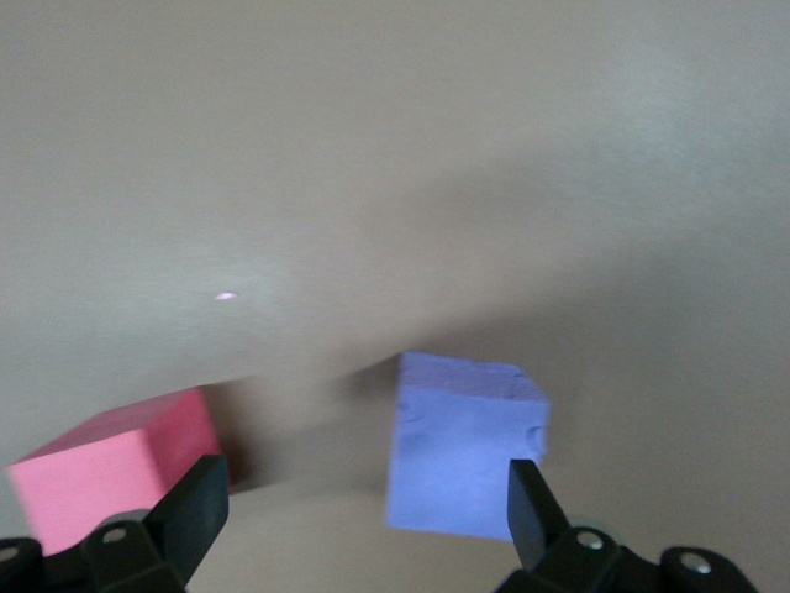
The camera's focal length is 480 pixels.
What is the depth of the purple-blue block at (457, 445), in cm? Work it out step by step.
True size: about 6.2 cm
Edges: (394, 438), (542, 455)
Apparent size = sqrt((542 - 394)^2 + (455 - 438)^2) = 149 px
Depth = focal length * true size / apparent size = 480 * 6.2 / 149 = 20.0 cm
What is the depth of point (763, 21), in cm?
23.0
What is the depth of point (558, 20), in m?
0.231
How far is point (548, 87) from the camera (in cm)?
23.4
